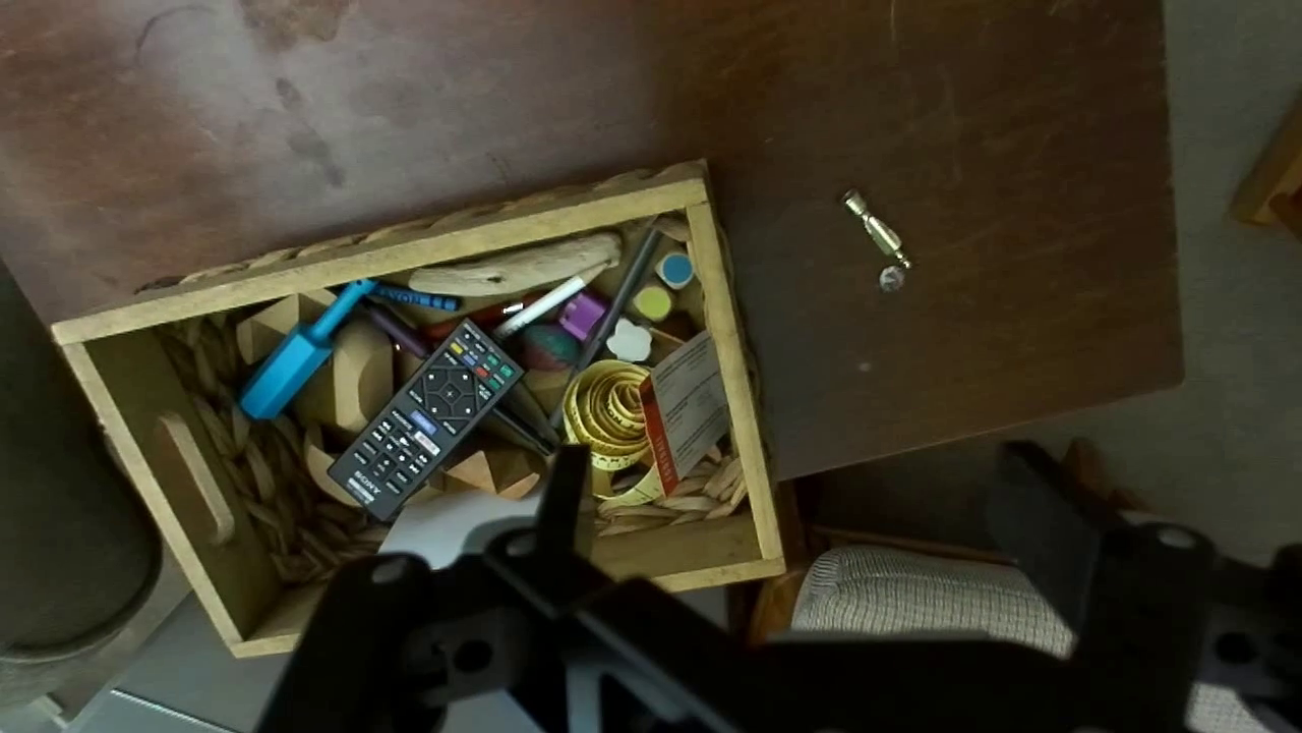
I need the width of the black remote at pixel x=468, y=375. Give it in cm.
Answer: 4.7 cm wide.
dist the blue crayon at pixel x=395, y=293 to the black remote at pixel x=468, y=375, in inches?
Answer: They're about 2.7 in apart.
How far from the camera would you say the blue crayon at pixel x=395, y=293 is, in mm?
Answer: Maybe 450 mm.
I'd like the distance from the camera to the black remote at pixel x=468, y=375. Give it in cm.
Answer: Maybe 43.8 cm.
